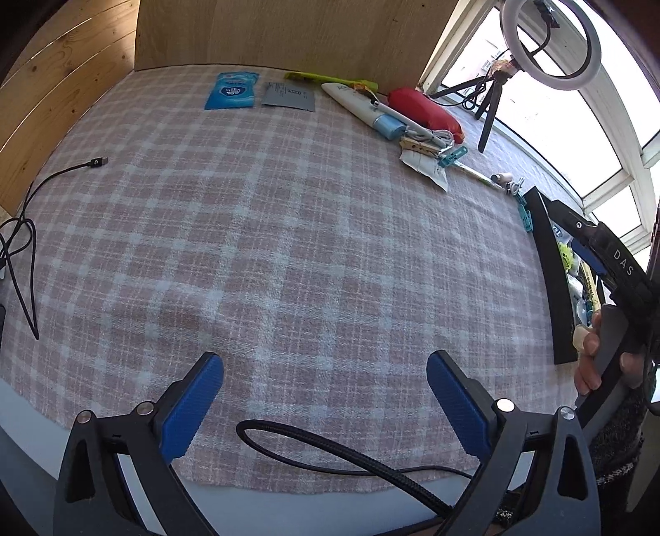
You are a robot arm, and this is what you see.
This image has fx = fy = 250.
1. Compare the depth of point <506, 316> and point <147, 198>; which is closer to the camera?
point <147, 198>
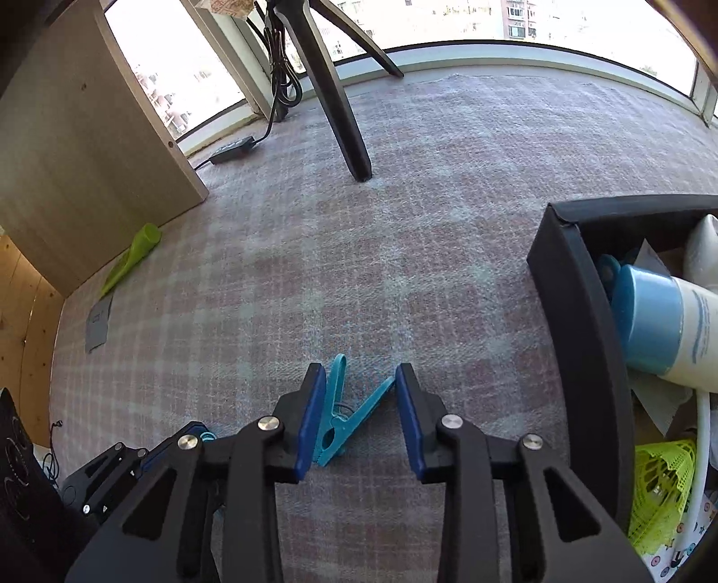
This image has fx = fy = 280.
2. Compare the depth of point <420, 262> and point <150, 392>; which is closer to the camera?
point <420, 262>
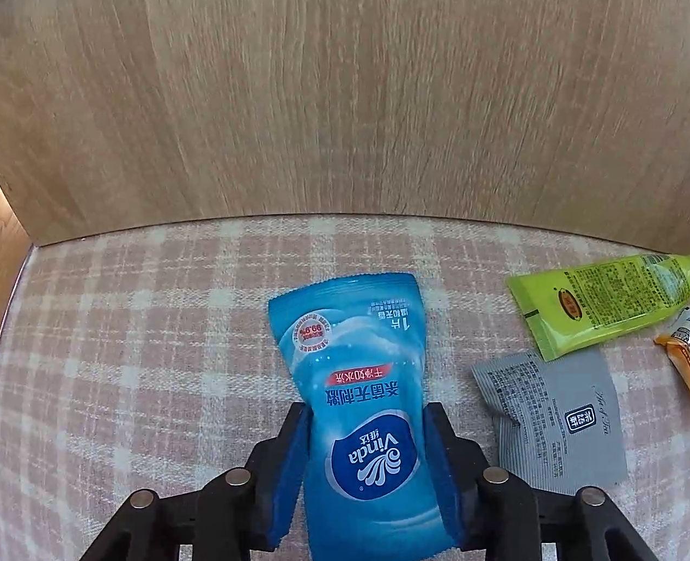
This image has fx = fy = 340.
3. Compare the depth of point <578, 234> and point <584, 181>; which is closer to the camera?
point <584, 181>
